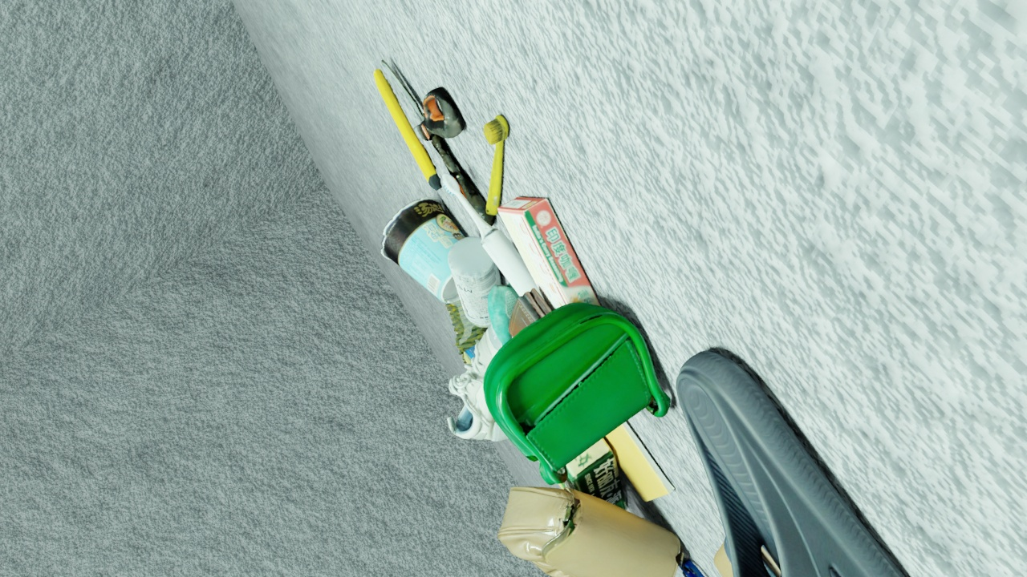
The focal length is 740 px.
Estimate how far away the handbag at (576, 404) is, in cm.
59.0
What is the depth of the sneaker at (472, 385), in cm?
95.9
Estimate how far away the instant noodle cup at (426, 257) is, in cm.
100.6
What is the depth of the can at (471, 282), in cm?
94.3
